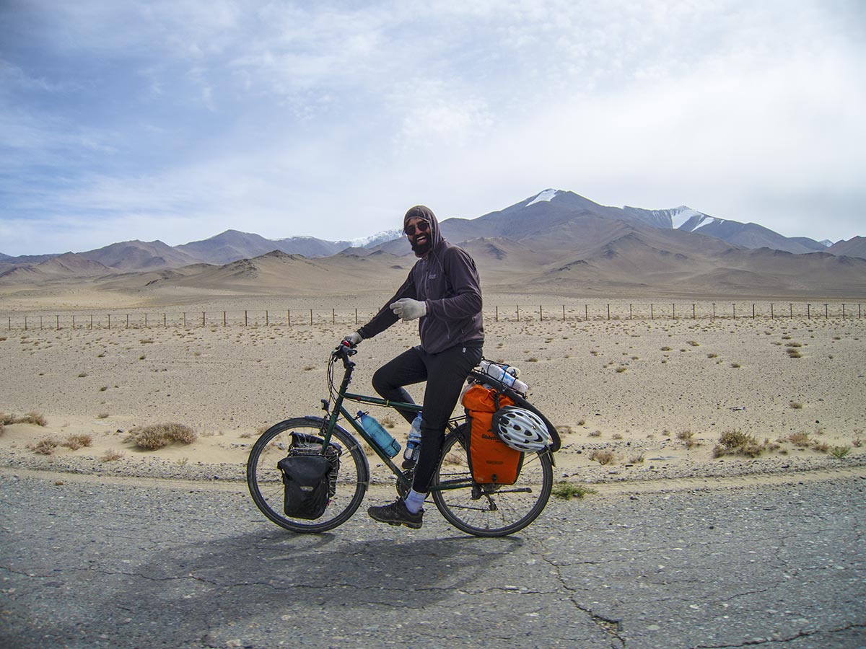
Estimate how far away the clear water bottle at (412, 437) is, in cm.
421.9
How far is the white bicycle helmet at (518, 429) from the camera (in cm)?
394.9
